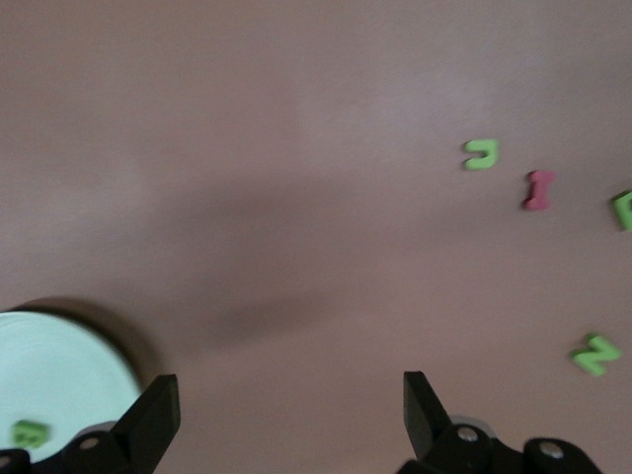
<question>Along the viewing direction, how far away is the dark red letter at (537, 189)? (in cm)</question>
<answer>31.8</answer>
<question>Along the viewing direction, how far away is point (392, 212)? (in cm)</question>
<answer>33.1</answer>
<question>Along the viewing direction, how far away is point (34, 383)? (in cm)</question>
<answer>36.0</answer>
<question>Along the viewing direction, how far away is point (388, 79)? (in cm)</question>
<answer>31.0</answer>
<question>Along the viewing direction, how far away is point (149, 96)? (in cm)</question>
<answer>31.5</answer>
